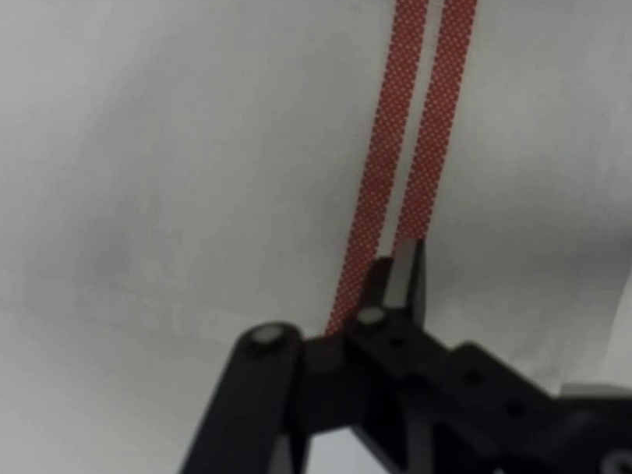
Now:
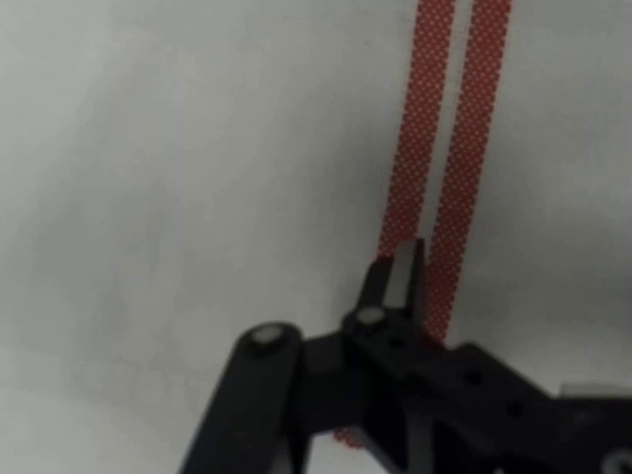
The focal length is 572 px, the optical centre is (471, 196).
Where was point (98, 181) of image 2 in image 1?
[106, 128]
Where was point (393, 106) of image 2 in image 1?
[378, 68]
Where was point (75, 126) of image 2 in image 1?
[86, 77]
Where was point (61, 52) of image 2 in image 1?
[75, 9]
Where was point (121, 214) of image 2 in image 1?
[127, 159]
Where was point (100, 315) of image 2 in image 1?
[104, 251]
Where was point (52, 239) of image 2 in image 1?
[61, 181]
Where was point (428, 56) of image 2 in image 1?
[410, 25]
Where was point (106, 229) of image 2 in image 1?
[112, 172]
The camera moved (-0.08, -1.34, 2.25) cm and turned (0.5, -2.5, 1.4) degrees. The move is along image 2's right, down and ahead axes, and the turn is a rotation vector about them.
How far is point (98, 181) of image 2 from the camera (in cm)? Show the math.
Same point in image 1: (106, 128)
Lens distortion: small
With the camera's turn undone = (106, 128) rotated by (-0.5, 2.5, -1.4) degrees = (139, 143)
Shift in x = 139 - 98 = 41 px
Pixels from centre = 139 - 471 = -332 px
Depth = (focal length · move right - pixels from centre · move ahead) / shift = (572 · (-0.08) - (-332) · 2.25) / 41 = (-45.76 - (-747)) / 41 = 701.24 / 41 = 17.1 cm
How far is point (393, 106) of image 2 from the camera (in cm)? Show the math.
Same point in image 1: (378, 68)
Lens distortion: small
With the camera's turn undone = (378, 68) rotated by (-0.5, 2.5, -1.4) degrees = (401, 76)
Shift in y = 76 - 106 = -30 px
Pixels from centre = 76 - 196 = -120 px
Depth = (focal length · move down - pixels from centre · move ahead) / shift = (572 · (-1.34) - (-120) · 2.25) / (-30) = (-766.48 - (-270)) / (-30) = -496.48 / (-30) = 16.5 cm
